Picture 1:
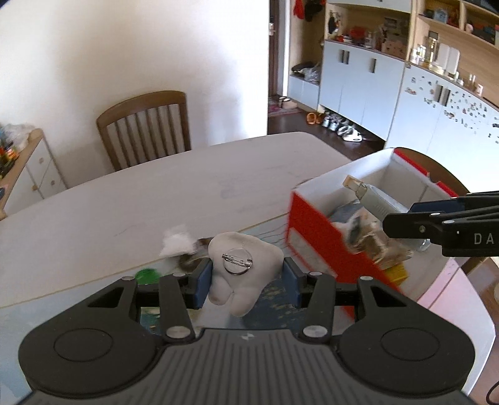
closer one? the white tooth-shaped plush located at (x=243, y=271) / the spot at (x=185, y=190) the white tooth-shaped plush located at (x=243, y=271)
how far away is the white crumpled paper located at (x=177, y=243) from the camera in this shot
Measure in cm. about 34.1 cm
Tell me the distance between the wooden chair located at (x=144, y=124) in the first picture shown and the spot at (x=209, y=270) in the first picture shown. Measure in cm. about 111.2 cm
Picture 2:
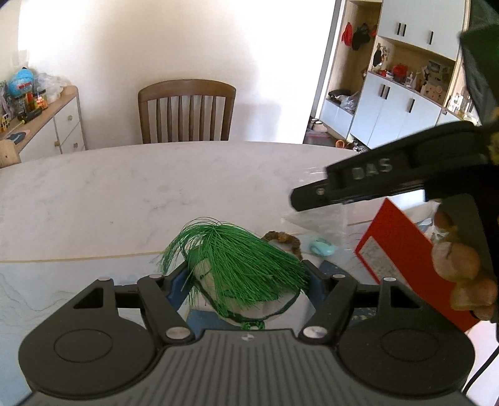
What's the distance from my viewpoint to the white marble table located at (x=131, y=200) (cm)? about 34.1 cm
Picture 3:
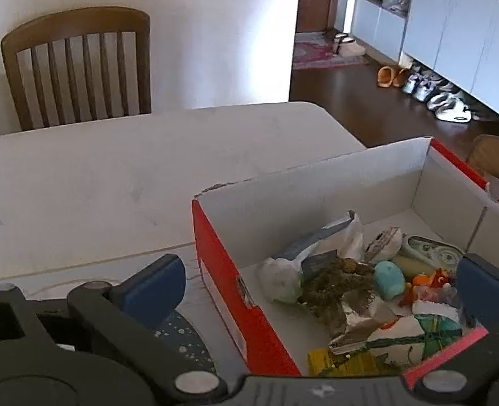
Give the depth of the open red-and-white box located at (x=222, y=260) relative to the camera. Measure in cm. about 31.4 cm
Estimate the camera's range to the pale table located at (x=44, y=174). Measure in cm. about 53.9 cm
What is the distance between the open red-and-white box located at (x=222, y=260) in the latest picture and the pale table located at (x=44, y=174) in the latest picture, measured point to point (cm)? about 35.8 cm
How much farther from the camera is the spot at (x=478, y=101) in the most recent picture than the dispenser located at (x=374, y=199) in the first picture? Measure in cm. 193.3 cm
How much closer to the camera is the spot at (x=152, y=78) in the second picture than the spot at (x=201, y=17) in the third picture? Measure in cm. 33.7 cm
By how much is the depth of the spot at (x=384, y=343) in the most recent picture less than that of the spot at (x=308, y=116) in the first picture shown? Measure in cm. 218.3 cm
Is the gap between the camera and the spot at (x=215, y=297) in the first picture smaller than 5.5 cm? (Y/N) N
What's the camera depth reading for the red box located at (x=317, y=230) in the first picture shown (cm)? about 28.2 cm
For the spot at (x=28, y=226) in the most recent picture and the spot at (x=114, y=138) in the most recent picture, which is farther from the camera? the spot at (x=114, y=138) in the most recent picture
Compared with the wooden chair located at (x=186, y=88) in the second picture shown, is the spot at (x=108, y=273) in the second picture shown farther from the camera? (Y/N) N
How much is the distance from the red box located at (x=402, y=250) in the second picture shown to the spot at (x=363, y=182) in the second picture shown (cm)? about 22.3 cm
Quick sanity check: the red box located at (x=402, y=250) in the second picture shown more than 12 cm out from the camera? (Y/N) Y
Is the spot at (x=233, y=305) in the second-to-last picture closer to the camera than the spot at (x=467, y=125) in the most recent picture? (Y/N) Y
